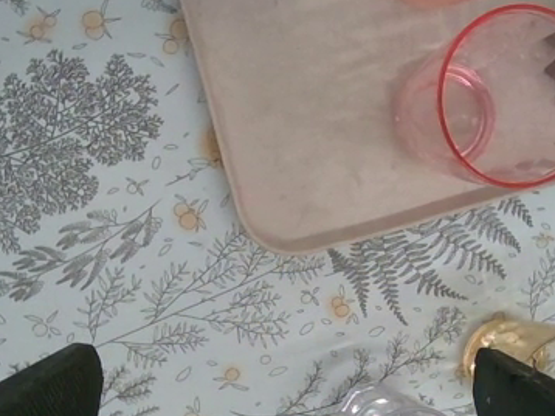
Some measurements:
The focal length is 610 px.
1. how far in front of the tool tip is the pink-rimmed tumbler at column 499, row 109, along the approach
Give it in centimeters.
23.9
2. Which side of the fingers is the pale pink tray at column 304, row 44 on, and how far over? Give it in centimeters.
1.0 right
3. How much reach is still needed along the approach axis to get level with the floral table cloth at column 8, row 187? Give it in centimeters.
17.5
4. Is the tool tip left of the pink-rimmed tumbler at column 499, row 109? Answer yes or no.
Yes
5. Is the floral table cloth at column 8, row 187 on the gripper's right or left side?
left
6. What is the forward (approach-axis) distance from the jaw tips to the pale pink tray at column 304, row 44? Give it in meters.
0.249
